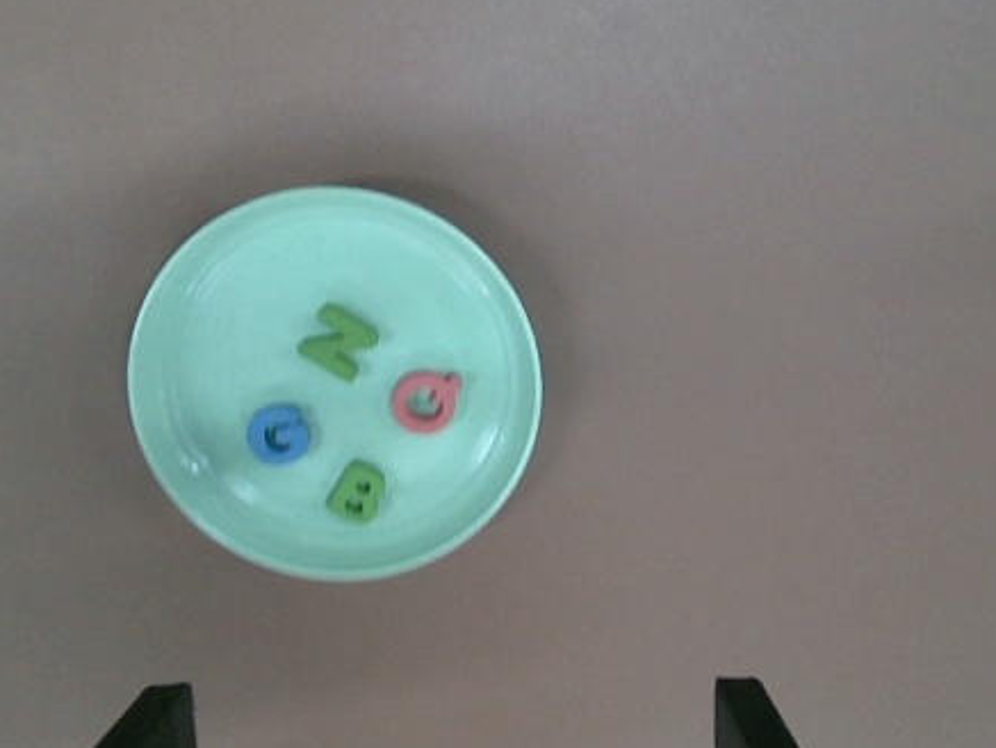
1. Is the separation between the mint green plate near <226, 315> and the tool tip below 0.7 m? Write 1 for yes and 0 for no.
1
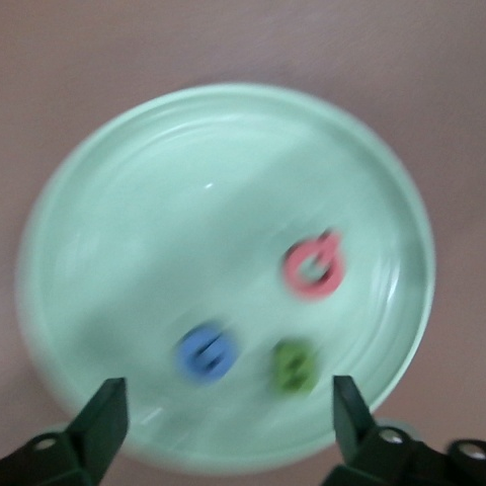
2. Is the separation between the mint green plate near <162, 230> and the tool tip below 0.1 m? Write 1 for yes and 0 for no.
1
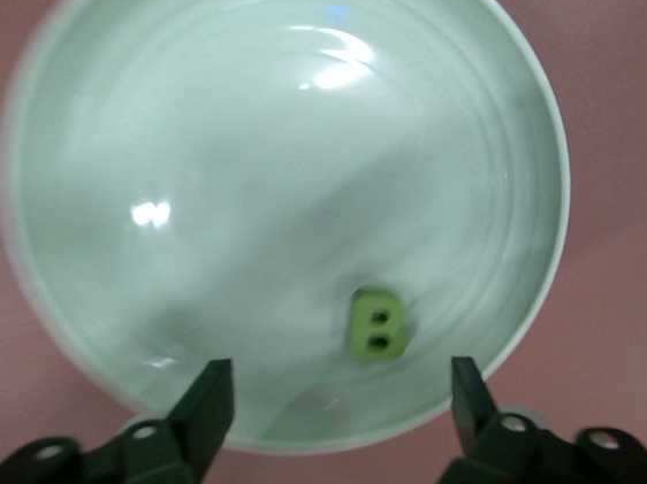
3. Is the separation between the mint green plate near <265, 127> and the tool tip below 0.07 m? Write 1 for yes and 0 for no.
0
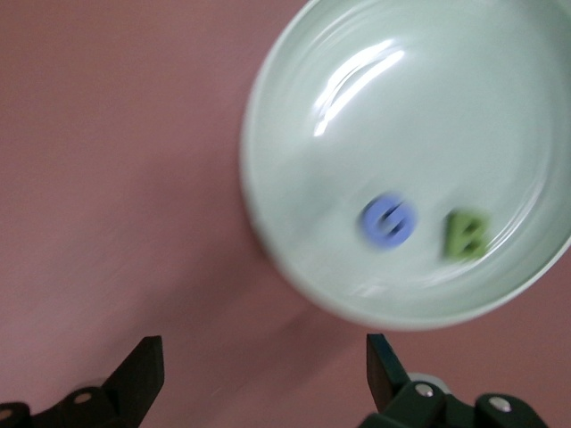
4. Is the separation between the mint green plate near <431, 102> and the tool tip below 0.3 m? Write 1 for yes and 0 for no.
1
